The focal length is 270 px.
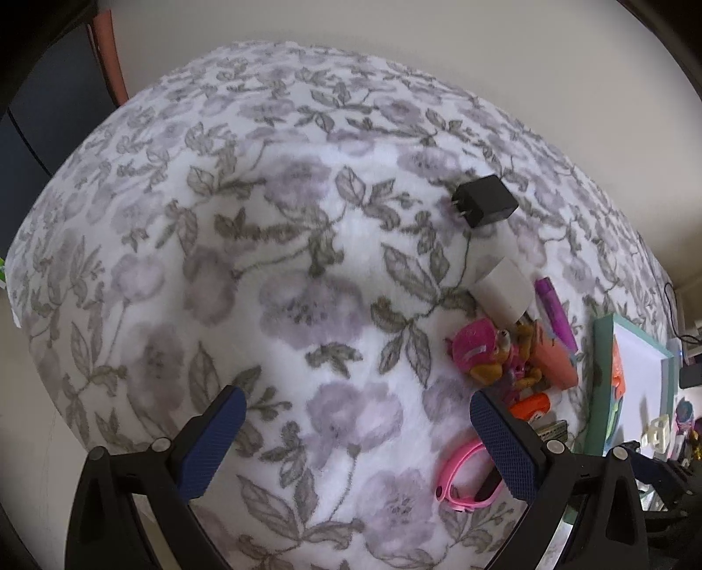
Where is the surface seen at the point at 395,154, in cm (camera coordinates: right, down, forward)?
(3.9, -15.0, 23.0)

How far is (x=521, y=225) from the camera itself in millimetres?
236

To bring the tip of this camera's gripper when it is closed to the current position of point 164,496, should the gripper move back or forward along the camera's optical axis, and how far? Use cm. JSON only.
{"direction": "back", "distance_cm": 9.0}

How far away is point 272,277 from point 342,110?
0.229m

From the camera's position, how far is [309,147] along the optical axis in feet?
0.747

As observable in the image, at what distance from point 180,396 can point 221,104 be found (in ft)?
1.146

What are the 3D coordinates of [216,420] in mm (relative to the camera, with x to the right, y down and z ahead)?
(-50, 40, 81)

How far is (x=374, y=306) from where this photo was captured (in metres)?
0.188

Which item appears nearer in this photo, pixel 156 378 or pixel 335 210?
pixel 156 378

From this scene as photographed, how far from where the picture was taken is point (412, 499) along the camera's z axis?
0.149 metres

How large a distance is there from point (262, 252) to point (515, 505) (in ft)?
0.959

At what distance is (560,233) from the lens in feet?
0.799

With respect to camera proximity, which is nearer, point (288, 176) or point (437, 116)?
point (288, 176)

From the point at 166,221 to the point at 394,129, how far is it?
255mm

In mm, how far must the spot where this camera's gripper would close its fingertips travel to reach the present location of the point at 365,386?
43

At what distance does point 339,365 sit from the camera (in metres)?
0.172

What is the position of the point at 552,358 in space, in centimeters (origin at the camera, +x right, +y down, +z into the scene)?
(15.2, 3.9, 16.6)

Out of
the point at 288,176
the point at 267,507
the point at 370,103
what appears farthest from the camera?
the point at 370,103

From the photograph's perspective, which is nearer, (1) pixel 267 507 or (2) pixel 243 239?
(1) pixel 267 507

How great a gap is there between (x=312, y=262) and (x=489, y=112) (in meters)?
0.394

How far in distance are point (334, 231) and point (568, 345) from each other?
23.4cm

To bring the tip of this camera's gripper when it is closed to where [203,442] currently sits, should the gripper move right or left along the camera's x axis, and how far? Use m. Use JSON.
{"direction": "left", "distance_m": 0.049}

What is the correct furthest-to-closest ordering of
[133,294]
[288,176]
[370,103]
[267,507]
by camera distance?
[370,103] > [288,176] > [133,294] > [267,507]

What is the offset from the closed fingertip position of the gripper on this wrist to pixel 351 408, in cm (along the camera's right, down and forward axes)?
(-0.3, 2.9, 3.4)

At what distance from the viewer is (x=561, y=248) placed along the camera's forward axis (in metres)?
0.237

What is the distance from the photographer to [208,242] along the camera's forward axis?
18.6cm

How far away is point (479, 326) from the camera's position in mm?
160
